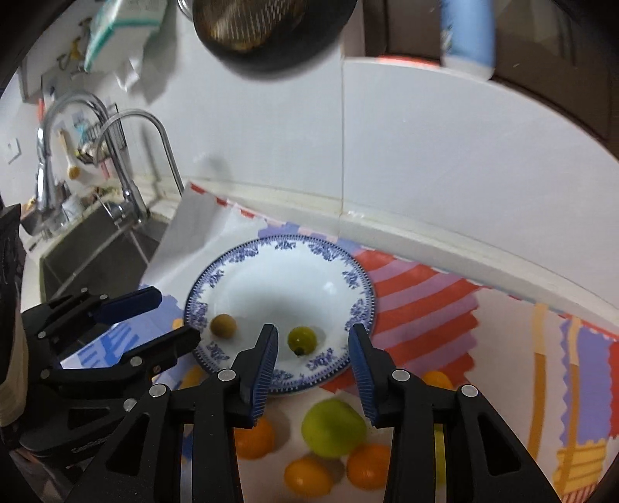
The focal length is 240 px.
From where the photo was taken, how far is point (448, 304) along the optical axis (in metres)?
0.253

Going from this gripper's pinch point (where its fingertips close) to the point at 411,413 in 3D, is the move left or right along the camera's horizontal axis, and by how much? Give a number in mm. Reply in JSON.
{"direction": "right", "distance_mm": 29}

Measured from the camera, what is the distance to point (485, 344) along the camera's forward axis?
208mm

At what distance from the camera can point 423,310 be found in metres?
0.252

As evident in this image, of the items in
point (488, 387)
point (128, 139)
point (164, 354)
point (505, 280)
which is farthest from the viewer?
point (128, 139)

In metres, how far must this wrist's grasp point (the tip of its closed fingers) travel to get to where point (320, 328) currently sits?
0.115

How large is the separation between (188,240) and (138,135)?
15.80 inches

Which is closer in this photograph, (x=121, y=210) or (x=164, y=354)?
(x=164, y=354)

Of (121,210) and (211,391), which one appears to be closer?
(211,391)

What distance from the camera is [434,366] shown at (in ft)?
0.664

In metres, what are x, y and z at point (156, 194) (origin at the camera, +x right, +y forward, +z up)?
(-0.421, 0.519, 0.193)

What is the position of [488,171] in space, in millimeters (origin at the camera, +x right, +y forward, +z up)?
(184, 186, 100)

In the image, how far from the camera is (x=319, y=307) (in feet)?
0.855

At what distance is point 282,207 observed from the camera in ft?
1.149

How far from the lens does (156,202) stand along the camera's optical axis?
50.7cm

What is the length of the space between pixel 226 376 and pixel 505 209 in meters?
0.295

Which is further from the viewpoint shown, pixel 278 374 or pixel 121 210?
pixel 121 210

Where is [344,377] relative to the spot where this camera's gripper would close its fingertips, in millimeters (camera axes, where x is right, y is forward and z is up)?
(28, 76, -68)

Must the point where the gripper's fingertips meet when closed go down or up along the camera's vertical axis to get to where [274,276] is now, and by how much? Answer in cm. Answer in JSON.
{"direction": "up", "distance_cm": 2.4}

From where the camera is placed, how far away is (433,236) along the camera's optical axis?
271 millimetres

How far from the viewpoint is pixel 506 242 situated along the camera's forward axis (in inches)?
8.68

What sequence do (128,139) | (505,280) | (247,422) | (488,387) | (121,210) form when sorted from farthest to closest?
(128,139)
(121,210)
(505,280)
(488,387)
(247,422)

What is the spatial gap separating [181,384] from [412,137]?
353 millimetres

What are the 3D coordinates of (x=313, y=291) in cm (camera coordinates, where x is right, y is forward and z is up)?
(0.0, 27.7, -3.0)

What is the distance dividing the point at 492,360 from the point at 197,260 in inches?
16.60

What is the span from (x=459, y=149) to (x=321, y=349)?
9.73 inches

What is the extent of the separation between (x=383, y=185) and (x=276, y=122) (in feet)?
0.533
